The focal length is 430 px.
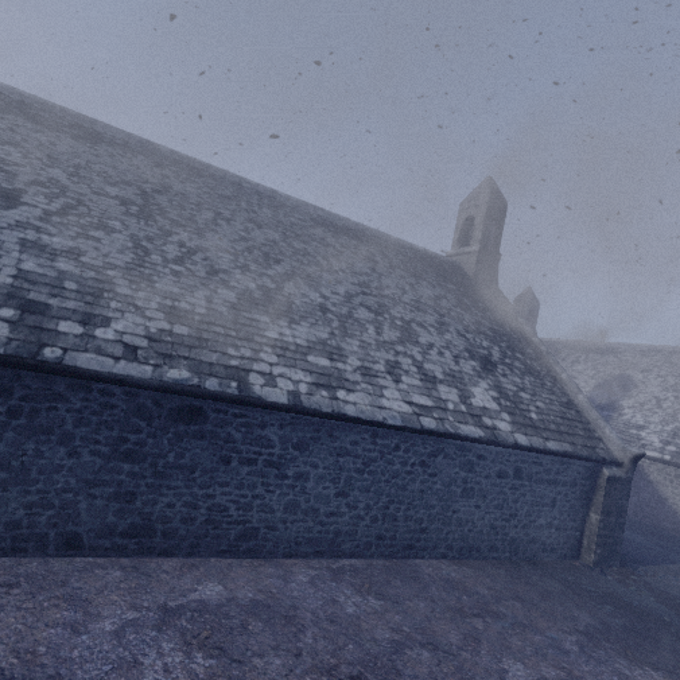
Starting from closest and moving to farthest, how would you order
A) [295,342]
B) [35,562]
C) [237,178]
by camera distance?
1. [35,562]
2. [295,342]
3. [237,178]

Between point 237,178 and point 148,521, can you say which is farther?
point 237,178

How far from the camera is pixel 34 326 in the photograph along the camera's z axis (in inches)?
251

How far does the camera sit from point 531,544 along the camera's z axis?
11.7 meters

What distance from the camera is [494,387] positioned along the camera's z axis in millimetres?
12421

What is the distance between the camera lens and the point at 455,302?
15247 mm

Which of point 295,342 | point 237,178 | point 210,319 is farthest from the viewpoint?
point 237,178

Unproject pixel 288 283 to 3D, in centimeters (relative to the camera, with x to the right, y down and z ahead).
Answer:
(-131, -145, 1078)

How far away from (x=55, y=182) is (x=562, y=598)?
46.8 feet

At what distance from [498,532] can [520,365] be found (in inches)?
212

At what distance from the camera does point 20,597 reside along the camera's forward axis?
214 inches

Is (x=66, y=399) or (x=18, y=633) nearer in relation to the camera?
(x=18, y=633)

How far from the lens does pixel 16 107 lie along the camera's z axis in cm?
1057

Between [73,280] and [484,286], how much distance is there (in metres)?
14.9

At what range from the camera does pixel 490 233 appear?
1859 cm

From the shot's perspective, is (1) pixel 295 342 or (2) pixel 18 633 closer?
(2) pixel 18 633

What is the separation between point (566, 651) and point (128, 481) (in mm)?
7777

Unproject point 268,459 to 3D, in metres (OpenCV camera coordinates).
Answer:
(-1.34, 2.21, 8.04)

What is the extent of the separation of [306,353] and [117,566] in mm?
4971

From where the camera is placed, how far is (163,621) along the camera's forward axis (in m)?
5.72

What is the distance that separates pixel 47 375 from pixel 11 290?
1626 mm

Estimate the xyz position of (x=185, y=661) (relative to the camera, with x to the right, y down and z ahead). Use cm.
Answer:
(-184, 379, 514)

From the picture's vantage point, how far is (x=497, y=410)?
11.6 m
